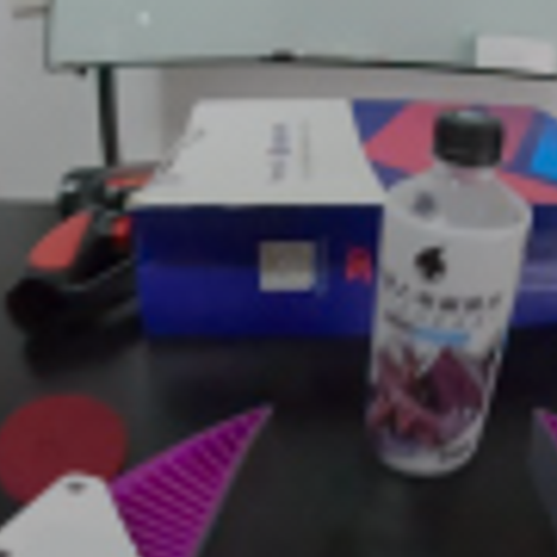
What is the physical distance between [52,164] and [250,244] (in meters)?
1.22

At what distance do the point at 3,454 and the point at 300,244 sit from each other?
248 millimetres

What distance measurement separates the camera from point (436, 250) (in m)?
0.21

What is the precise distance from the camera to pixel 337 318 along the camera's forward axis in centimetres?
39.7

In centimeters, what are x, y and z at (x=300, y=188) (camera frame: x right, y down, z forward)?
(1.4, -6.3, 38.2)

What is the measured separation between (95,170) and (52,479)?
1.063 feet

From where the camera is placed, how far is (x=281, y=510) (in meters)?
0.27

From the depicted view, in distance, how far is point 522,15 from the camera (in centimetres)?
71.1

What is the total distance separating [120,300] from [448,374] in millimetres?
277

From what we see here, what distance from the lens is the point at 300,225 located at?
1.206 feet

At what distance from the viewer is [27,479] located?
27.4 centimetres

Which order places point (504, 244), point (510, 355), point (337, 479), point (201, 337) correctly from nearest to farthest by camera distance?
point (504, 244)
point (337, 479)
point (510, 355)
point (201, 337)

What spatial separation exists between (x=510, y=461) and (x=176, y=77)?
3.742ft

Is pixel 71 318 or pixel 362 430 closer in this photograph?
pixel 362 430

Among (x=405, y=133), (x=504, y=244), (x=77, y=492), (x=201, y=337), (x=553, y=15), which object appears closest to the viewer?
(x=77, y=492)

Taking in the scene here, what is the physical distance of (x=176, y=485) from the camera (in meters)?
0.12

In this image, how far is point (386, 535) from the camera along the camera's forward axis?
251 mm

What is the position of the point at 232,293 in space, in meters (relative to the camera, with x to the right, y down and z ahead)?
(-0.034, 0.011, 0.389)

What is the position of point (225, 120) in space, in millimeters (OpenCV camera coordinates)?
(-59, -161, 546)

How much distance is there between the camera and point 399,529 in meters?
0.25

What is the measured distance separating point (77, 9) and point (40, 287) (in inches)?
23.40

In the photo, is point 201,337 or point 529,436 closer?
point 529,436

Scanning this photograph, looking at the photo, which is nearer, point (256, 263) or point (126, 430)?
point (126, 430)
